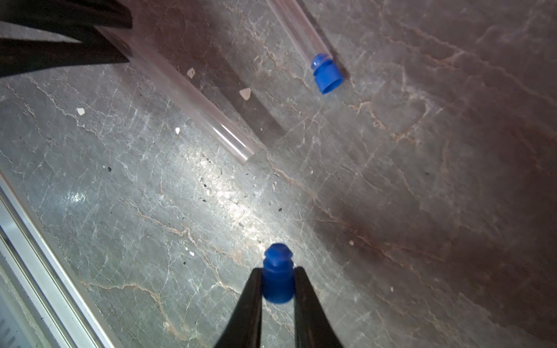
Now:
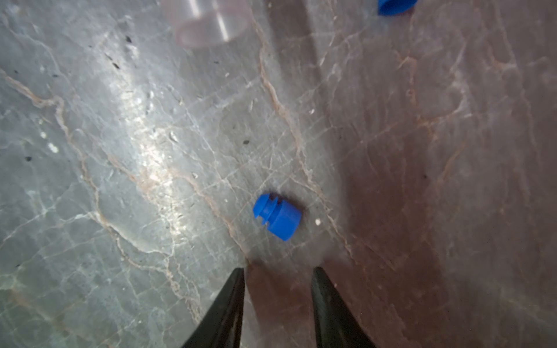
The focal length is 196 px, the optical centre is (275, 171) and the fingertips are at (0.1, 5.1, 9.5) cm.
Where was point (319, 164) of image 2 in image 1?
[332, 202]
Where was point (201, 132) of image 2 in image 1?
[253, 215]
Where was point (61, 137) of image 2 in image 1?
[193, 246]
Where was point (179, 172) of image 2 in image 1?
[251, 243]
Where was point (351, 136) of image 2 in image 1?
[347, 173]
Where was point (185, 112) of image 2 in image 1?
[241, 208]
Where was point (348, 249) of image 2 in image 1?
[387, 255]
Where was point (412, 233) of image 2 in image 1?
[442, 223]
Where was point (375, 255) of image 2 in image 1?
[415, 253]
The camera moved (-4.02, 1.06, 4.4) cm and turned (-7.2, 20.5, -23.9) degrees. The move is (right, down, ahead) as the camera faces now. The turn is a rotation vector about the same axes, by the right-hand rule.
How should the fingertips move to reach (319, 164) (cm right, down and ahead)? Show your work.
Match in image 1: (332, 202)
Lens distortion: small
With the camera's turn undone = (332, 202) rotated by (7.2, -20.5, 23.9) degrees = (250, 182)
Parallax in x = 250 − 319 = -69 px
Pixels from centre = 250 − 275 = -25 px
Depth = (focal length × move right − pixels from centre × move ahead) ÷ parallax = (196 × (-4.02) − (-25) × 4.4) ÷ (-69) = (-787.92 − (-110)) ÷ (-69) = -677.92 ÷ (-69) = 9.8 cm
Right of the camera = (x − centre x) × depth ÷ focal length = (319 − 275) × 9.8 ÷ 196 = 2.2 cm
Down from the camera = (y − centre y) × depth ÷ focal length = (164 − 171) × 9.8 ÷ 196 = -0.4 cm
Offset = (right, down, depth) − fingertips = (2.2, -0.4, 9.8) − (0.1, 5.1, 9.5) = (2.1, -5.5, 0.3) cm
Between the fingers? no
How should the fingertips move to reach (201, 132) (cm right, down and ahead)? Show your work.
Match in image 1: (253, 215)
Lens distortion: small, but non-square pixels can throw off triangulation
Estimated depth ≈ 9.2 cm
Right of the camera = (x − centre x) × depth ÷ focal length = (201 − 275) × 9.2 ÷ 196 = -3.5 cm
Down from the camera = (y − centre y) × depth ÷ focal length = (132 − 171) × 9.2 ÷ 196 = -1.8 cm
Offset = (right, down, depth) − fingertips = (-3.5, -1.8, 9.2) − (0.1, 5.1, 9.5) = (-3.6, -6.9, -0.3) cm
Between the fingers? no
